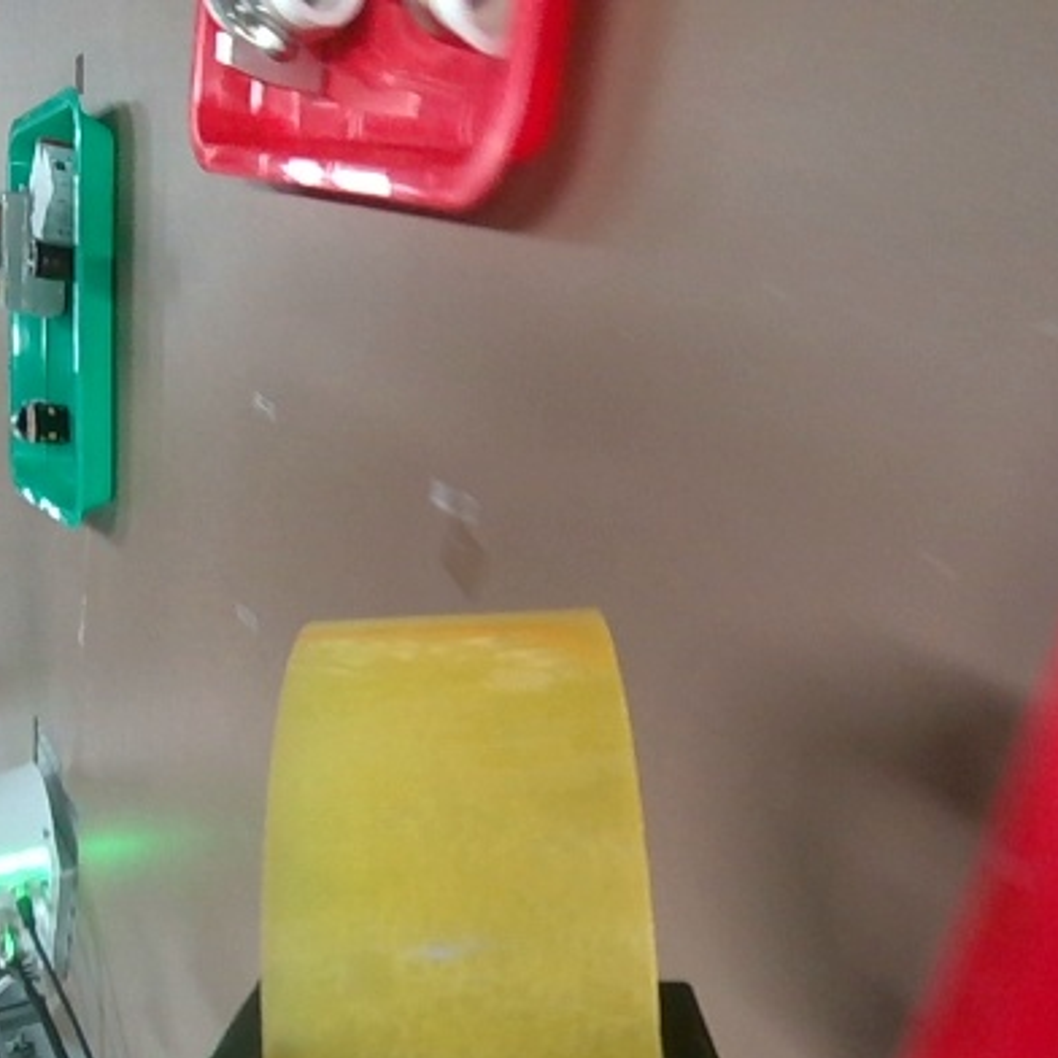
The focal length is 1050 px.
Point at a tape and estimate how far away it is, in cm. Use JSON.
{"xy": [454, 897], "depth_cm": 13.1}
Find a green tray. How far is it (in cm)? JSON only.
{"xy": [82, 371], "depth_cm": 82.4}
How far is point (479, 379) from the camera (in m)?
0.420
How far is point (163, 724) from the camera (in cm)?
78.6
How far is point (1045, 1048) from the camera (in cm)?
23.2
